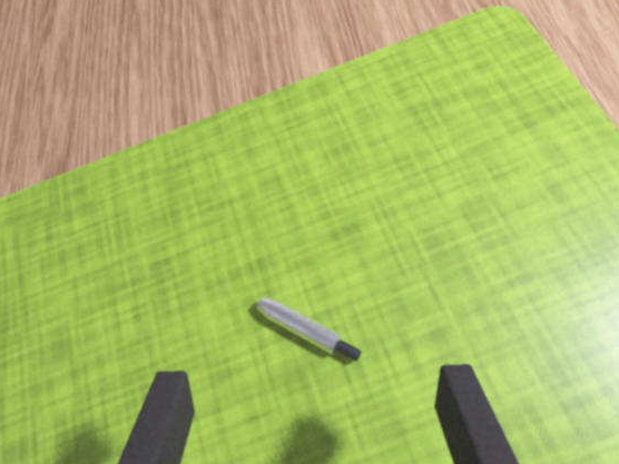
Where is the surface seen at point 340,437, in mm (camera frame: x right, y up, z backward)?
(13, -85, -176)

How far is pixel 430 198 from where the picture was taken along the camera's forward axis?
0.213 m

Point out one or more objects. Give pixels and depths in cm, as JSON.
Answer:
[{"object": "plug", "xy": [307, 328], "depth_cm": 18.7}]

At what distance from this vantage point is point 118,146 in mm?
259

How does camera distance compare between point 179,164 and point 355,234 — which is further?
point 179,164

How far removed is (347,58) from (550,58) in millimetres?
110

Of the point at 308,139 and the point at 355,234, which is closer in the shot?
the point at 355,234

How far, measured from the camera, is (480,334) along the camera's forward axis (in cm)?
18.4

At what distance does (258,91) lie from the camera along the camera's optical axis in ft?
0.851

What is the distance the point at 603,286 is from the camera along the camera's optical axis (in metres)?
0.185

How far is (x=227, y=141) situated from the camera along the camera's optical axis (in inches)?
9.72

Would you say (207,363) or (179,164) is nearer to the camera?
(207,363)

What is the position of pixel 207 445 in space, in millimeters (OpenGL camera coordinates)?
(-44, -91, -183)

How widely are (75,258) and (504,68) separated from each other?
9.97 inches

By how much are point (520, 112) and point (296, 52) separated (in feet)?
0.435

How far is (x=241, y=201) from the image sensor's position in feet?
0.753

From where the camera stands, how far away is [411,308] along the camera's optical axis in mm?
193
